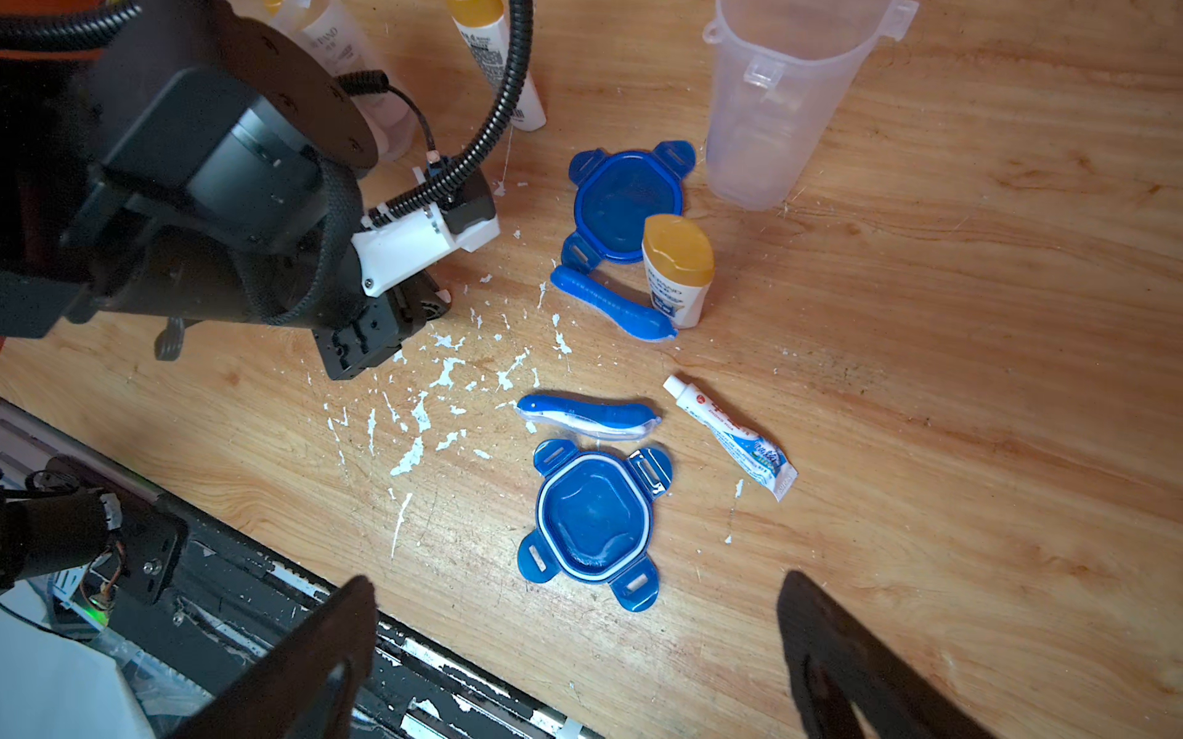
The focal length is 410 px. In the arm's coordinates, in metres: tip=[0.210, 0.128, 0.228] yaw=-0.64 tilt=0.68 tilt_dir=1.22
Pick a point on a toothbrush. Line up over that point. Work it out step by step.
Toothbrush: at (607, 310)
Where the gripper would land: (647, 491)
Gap right in the image ~ -0.025 m
Gap up in the image ~ 0.124 m
Image right, in the arm's axes = (cos(yaw), sin(yaw)) = (cos(-0.64), sin(-0.64)) = (0.802, -0.597)
Image up, in the arm's axes = (-sin(yaw), cos(yaw)) = (0.597, 0.802)
Move = gap right * image right + gap up * image up = -0.025 * (0.802, -0.597) + 0.124 * (0.597, 0.802) = (0.054, 0.114) m
Target = tip + move = (0.210, 0.128) + (0.054, 0.114) = (0.264, 0.242) m
Length of the move = sqrt(0.054**2 + 0.114**2) = 0.126 m
Already lined up (within 0.02 m)? 0.126 >= 0.02, so no
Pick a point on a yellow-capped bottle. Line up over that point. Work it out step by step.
Yellow-capped bottle: at (679, 268)
Where the gripper would land: (647, 491)
Gap right in the image ~ 0.026 m
Gap up in the image ~ 0.111 m
Image right, in the arm's axes = (cos(yaw), sin(yaw)) = (cos(-0.64), sin(-0.64)) = (0.802, -0.597)
Image up, in the arm's axes = (-sin(yaw), cos(yaw)) = (0.597, 0.802)
Move = gap right * image right + gap up * image up = 0.026 * (0.802, -0.597) + 0.111 * (0.597, 0.802) = (0.087, 0.074) m
Target = tip + move = (0.210, 0.128) + (0.087, 0.074) = (0.297, 0.202) m
Length of the move = sqrt(0.087**2 + 0.074**2) = 0.114 m
Already lined up (within 0.02 m)? 0.114 >= 0.02, so no
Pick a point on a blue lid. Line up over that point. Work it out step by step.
Blue lid: at (596, 512)
Where the gripper would land: (647, 491)
Gap right in the image ~ -0.038 m
Gap up in the image ~ -0.014 m
Image right, in the arm's axes = (cos(yaw), sin(yaw)) = (cos(-0.64), sin(-0.64)) = (0.802, -0.597)
Image up, in the arm's axes = (-sin(yaw), cos(yaw)) = (0.597, 0.802)
Move = gap right * image right + gap up * image up = -0.038 * (0.802, -0.597) + (-0.014) * (0.597, 0.802) = (-0.039, 0.011) m
Target = tip + move = (0.210, 0.128) + (-0.039, 0.011) = (0.171, 0.139) m
Length of the move = sqrt((-0.039)**2 + 0.011**2) = 0.041 m
Already lined up (within 0.02 m)? 0.041 >= 0.02, so no
